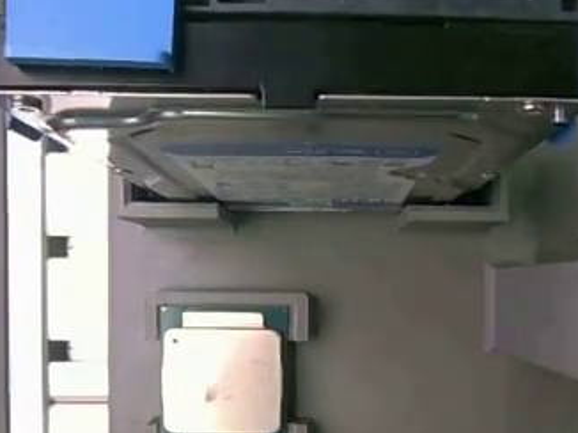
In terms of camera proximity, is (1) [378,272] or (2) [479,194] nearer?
(2) [479,194]

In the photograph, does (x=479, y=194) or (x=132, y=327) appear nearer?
(x=479, y=194)

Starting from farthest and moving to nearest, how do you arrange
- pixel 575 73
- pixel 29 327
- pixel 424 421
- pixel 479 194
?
pixel 29 327, pixel 424 421, pixel 479 194, pixel 575 73

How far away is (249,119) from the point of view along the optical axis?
128 millimetres

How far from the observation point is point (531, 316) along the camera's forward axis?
0.186 m

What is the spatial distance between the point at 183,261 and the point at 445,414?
0.114 m

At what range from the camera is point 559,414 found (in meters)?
0.252

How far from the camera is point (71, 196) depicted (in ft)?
0.914

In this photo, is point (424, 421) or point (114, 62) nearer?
point (114, 62)

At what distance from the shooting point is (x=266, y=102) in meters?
0.117

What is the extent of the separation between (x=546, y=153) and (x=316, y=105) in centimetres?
17.1

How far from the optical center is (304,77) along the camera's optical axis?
0.117m

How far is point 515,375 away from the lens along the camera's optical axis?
9.98 inches

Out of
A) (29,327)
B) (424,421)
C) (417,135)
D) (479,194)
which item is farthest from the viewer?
(29,327)

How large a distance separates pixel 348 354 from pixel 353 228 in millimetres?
47

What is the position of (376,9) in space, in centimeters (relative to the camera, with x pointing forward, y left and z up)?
(11.7, -1.4, 3.3)

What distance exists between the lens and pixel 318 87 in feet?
0.383

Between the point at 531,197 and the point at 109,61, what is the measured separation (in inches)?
7.40

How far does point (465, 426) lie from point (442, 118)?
0.545ft

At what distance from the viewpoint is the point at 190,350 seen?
0.247m

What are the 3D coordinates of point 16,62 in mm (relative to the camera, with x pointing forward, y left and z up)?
(117, 42, 23)

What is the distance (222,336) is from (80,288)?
0.211 ft

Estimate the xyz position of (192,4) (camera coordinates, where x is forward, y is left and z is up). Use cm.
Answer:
(12.0, 1.5, 3.4)
